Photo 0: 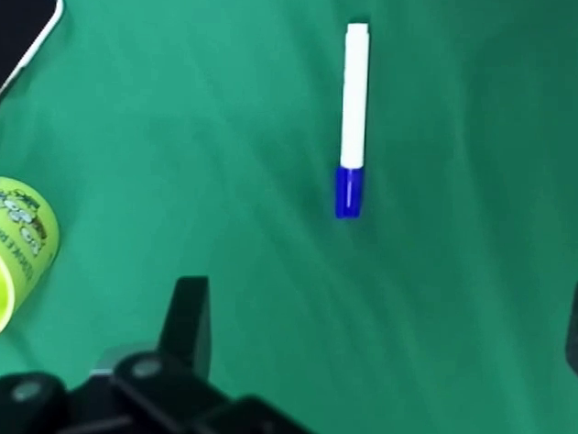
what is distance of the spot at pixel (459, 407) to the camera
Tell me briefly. It's roughly 54.7 cm from the lens.
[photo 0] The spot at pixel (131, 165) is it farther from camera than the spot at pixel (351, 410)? No.
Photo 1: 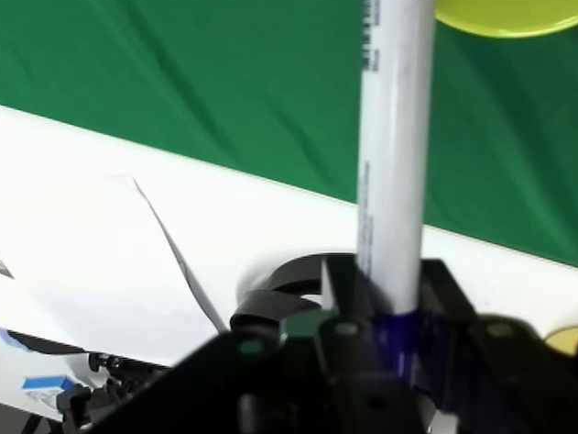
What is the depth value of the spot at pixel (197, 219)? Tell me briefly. Its depth is about 57.6 cm.
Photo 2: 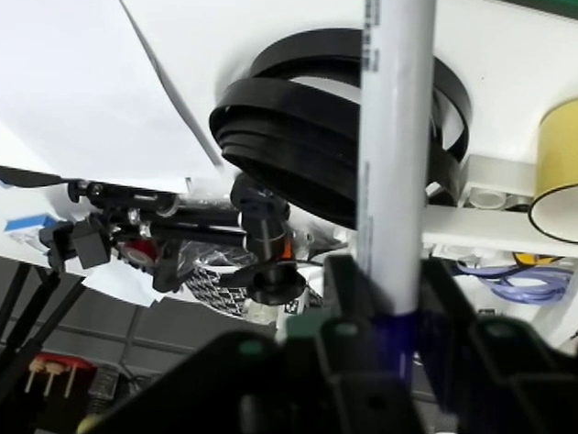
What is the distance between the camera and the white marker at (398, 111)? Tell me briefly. The depth is 14.2 cm.
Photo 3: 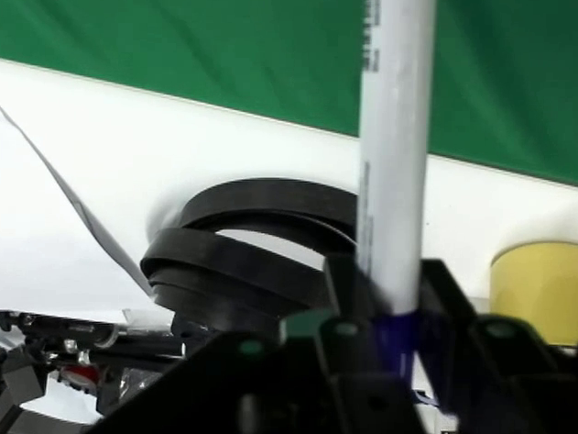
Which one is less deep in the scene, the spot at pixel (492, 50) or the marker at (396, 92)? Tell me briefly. The marker at (396, 92).
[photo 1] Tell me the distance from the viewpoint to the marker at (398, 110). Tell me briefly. Its depth is about 14.0 cm.
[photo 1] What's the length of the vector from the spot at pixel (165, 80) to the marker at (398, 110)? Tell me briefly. Straight line: 30.6 cm.
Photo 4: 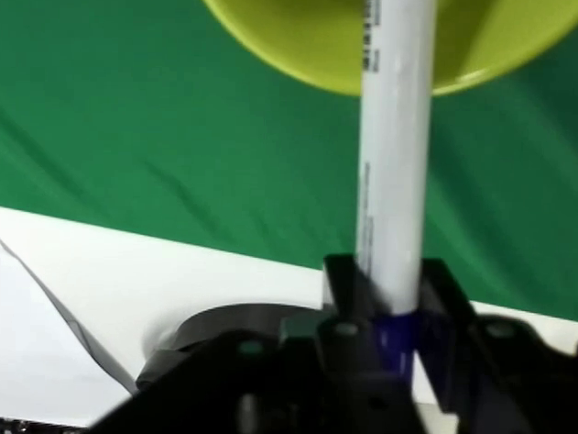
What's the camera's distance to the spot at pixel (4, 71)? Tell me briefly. I'd say 29.6 cm.
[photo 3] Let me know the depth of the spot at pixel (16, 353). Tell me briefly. 79.0 cm, roughly.
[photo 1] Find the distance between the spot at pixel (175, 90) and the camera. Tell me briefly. 42.5 cm or so.
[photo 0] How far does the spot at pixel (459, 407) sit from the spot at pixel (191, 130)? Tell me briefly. Roughly 30.8 cm.
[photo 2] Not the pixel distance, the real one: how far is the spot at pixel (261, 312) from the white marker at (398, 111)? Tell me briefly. Just about 86.5 cm.
